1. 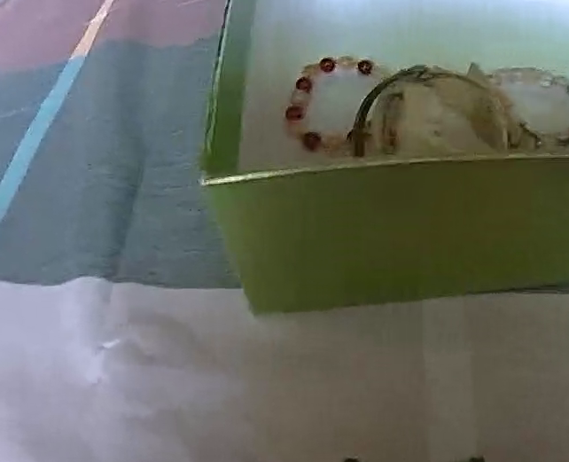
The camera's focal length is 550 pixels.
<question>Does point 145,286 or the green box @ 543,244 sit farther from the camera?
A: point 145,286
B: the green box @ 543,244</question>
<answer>A</answer>
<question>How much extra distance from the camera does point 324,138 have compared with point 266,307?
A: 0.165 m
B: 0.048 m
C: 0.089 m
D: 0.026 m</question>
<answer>B</answer>
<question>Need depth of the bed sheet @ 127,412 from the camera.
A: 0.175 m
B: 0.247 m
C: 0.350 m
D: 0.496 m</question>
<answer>A</answer>
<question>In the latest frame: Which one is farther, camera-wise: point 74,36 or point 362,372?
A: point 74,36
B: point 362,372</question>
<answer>A</answer>
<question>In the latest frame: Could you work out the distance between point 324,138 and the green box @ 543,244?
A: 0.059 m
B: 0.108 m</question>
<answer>B</answer>
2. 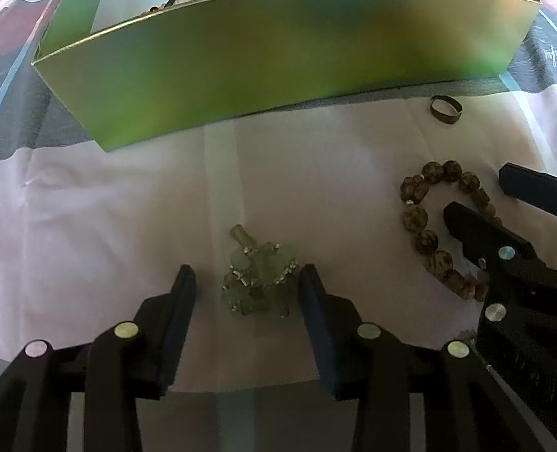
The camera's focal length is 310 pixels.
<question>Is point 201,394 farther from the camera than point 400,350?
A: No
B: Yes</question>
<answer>B</answer>
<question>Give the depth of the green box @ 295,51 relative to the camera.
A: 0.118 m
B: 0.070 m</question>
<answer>A</answer>
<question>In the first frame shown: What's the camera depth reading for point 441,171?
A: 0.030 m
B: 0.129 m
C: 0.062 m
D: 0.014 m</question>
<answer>B</answer>
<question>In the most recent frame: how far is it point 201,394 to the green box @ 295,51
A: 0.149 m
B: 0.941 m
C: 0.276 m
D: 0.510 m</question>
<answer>A</answer>
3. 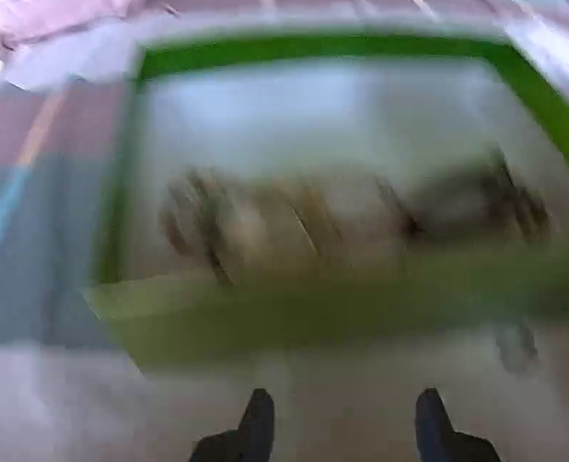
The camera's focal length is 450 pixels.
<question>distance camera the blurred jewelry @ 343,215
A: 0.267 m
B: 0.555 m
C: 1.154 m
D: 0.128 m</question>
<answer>A</answer>
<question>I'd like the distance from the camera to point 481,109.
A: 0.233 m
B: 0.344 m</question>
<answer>B</answer>
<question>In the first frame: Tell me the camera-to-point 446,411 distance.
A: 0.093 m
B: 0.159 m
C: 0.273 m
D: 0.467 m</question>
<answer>B</answer>
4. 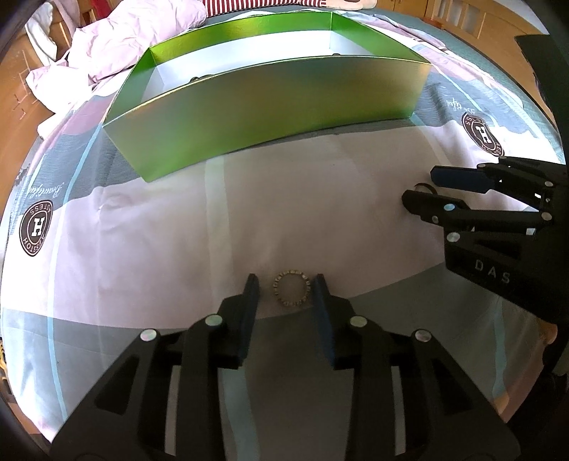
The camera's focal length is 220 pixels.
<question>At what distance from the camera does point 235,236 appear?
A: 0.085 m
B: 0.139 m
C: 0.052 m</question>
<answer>B</answer>
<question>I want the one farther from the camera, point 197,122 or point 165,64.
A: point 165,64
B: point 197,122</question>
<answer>A</answer>
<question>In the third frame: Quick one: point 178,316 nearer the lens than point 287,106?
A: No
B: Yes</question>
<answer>B</answer>
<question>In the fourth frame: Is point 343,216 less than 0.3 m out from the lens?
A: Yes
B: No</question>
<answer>A</answer>
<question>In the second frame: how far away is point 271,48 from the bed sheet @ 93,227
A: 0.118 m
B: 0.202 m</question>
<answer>A</answer>
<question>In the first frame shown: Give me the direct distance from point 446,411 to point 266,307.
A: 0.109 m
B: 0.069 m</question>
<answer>B</answer>
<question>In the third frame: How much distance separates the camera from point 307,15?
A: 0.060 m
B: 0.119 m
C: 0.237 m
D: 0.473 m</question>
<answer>D</answer>
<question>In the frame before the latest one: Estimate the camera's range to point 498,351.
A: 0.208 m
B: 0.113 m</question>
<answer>A</answer>
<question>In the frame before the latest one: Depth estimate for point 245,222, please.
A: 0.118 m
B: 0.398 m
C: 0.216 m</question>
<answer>C</answer>
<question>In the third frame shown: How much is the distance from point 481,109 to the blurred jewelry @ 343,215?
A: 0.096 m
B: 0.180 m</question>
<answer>B</answer>
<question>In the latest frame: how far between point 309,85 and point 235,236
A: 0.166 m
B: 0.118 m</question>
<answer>B</answer>
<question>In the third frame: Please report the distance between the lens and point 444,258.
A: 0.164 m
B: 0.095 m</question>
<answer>A</answer>
